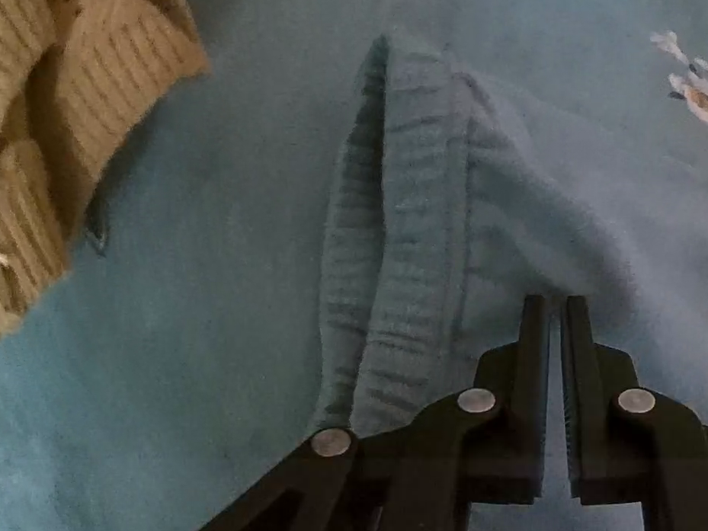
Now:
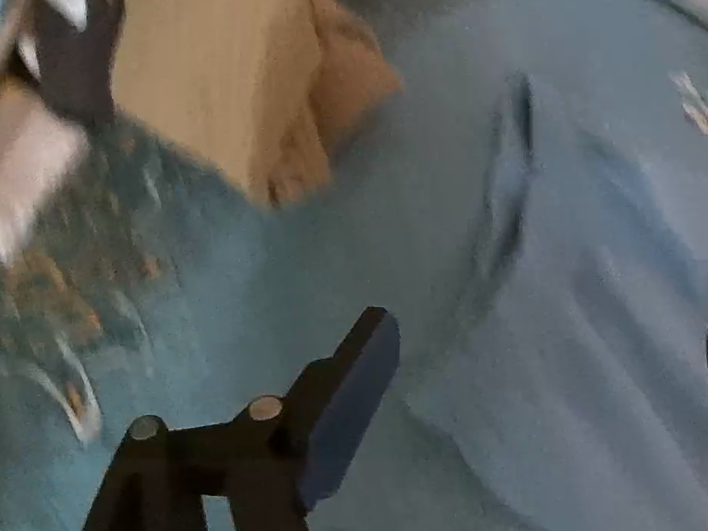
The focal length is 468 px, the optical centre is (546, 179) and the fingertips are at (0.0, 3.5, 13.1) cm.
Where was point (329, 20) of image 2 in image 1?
out of view
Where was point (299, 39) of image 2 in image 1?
[4, 11]
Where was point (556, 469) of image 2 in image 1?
out of view
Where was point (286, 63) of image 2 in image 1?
out of view
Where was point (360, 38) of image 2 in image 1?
out of view
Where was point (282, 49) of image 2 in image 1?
out of view
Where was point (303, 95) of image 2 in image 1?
[7, 112]
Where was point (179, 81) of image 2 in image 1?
out of view
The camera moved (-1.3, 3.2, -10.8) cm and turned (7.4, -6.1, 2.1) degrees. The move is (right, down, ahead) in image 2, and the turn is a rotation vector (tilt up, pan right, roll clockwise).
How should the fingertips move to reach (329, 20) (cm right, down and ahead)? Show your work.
Match in image 1: out of view, so can't triangulate
Estimated depth ≈ 18.8 cm
Right of the camera ≈ -9.9 cm
Down from the camera ≈ -7.3 cm
From the fingertips = (right, down, depth) - fingertips = (-9.9, -7.3, 18.8) - (0.0, 3.5, 13.1) = (-9.9, -10.8, 5.7) cm
Would the fingertips close on that exact spot? no
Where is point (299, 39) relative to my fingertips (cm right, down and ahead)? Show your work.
Match in image 1: (4, 11)
Lens distortion: too large to triangulate
Estimated depth ≈ 16.7 cm
Right of the camera ≈ -10.1 cm
Down from the camera ≈ -5.8 cm
From the fingertips = (right, down, depth) - fingertips = (-10.1, -5.8, 16.7) - (0.0, 3.5, 13.1) = (-10.1, -9.3, 3.6) cm
Would the fingertips close on that exact spot? no
